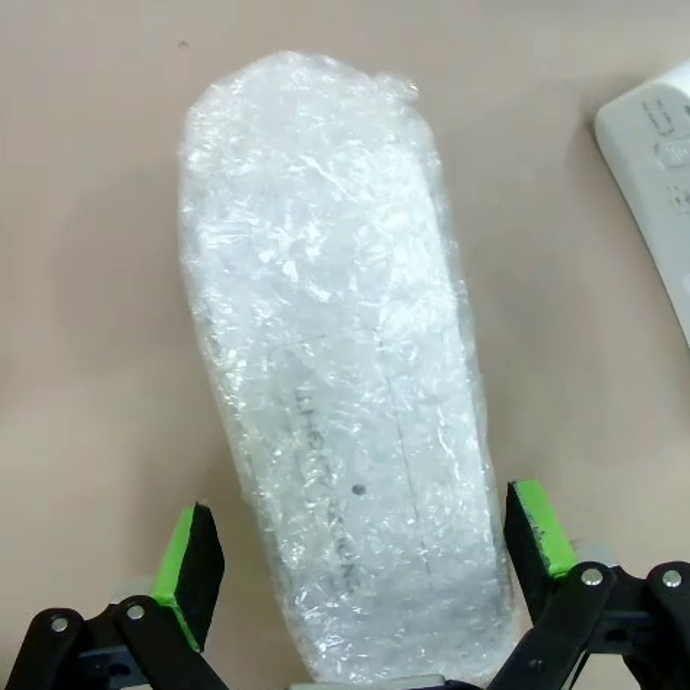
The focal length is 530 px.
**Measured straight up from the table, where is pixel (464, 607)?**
About 7.6 centimetres

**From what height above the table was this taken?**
About 17.5 centimetres

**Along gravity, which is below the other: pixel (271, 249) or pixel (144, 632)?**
Pixel (271, 249)

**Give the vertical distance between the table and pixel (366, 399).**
About 7.9 centimetres

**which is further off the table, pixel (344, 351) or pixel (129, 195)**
Pixel (344, 351)

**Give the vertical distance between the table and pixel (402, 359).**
About 7.9 centimetres

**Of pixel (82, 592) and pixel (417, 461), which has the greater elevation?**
Pixel (417, 461)

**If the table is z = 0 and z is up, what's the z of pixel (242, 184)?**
About 7.9 centimetres

